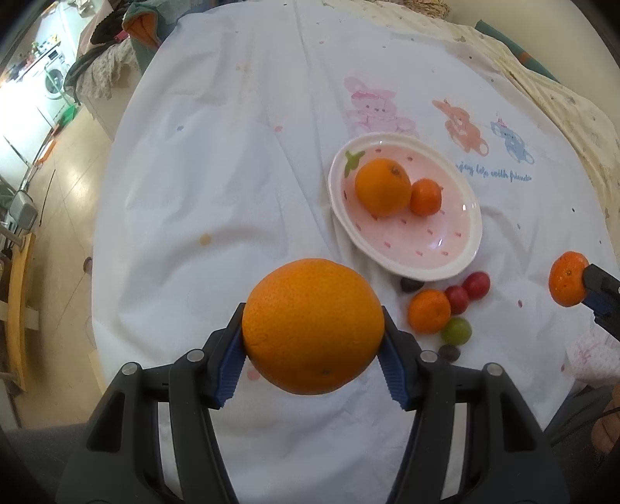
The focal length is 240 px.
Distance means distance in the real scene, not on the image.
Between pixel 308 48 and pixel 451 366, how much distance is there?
0.518 m

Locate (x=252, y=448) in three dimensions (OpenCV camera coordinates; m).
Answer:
(-0.048, 0.162, 0.139)

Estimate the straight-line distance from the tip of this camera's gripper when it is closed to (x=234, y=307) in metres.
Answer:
0.085

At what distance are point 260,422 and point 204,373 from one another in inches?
5.06

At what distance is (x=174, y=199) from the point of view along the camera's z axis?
210mm

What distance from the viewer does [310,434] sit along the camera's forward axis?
153 millimetres

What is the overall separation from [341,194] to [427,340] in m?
0.175

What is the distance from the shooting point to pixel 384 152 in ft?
0.930

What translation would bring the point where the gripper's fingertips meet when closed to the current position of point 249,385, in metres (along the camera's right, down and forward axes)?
(-0.049, 0.073, 0.031)

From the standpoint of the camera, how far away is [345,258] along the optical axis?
224mm

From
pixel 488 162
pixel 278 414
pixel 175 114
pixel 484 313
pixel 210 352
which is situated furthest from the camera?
pixel 488 162

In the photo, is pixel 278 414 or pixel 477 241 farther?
pixel 477 241

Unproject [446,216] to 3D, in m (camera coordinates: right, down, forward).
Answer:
(0.172, -0.041, 0.267)

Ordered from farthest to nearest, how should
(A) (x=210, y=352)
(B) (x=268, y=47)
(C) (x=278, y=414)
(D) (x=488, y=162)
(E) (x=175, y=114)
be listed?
(B) (x=268, y=47) > (D) (x=488, y=162) > (E) (x=175, y=114) > (C) (x=278, y=414) > (A) (x=210, y=352)

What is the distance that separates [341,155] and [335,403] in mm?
252

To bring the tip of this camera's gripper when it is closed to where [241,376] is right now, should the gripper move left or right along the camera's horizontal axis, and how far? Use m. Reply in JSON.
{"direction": "left", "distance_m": 0.055}

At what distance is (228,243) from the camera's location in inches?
8.07

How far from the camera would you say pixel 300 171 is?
0.254 meters

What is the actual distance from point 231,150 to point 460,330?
0.312 meters

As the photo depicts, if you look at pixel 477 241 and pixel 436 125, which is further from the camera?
pixel 436 125

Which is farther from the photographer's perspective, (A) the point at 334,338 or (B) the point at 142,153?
(B) the point at 142,153

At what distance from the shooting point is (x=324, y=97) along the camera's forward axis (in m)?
0.307

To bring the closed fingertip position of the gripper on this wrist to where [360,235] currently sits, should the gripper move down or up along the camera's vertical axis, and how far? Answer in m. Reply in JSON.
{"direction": "up", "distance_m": 0.048}

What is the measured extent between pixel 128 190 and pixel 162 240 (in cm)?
9.4

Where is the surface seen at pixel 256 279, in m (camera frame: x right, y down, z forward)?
(-0.047, 0.026, 0.199)

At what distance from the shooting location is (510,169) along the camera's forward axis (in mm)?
306

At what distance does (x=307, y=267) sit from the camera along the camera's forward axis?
0.302ft
